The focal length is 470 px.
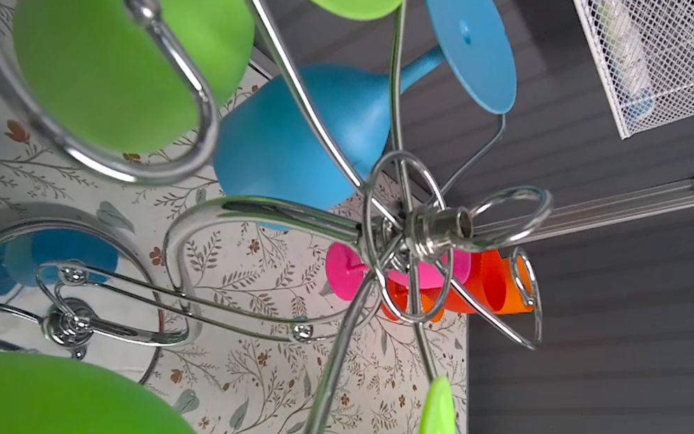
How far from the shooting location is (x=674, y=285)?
2.398ft

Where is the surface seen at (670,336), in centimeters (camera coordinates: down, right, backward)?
(18.2, 53.5, -70.5)

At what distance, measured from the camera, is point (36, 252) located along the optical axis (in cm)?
35.7

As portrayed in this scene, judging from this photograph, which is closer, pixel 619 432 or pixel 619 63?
pixel 619 63

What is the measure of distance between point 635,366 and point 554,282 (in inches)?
8.22

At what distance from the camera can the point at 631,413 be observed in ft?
2.288

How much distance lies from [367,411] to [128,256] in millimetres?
352

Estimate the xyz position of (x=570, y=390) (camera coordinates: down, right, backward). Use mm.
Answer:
(290, 404, -777)

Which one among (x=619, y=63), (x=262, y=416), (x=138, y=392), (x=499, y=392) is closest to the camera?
(x=138, y=392)

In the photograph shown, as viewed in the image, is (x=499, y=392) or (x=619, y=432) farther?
(x=499, y=392)

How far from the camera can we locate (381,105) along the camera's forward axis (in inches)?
11.06

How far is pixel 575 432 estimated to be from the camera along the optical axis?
74.3 cm

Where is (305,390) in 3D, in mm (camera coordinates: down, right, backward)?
(189, -46, -536)

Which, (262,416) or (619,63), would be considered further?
(262,416)

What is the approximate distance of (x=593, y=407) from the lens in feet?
2.427

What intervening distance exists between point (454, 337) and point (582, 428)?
0.266m

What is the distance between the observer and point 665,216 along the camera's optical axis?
0.786m

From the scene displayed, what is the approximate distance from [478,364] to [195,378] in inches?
25.31

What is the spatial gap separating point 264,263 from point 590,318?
608 mm

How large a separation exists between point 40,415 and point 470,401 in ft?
2.938

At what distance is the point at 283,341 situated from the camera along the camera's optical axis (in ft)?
1.719

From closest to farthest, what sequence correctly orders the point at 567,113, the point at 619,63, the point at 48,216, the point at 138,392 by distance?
the point at 138,392 < the point at 48,216 < the point at 619,63 < the point at 567,113

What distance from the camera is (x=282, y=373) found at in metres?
0.516
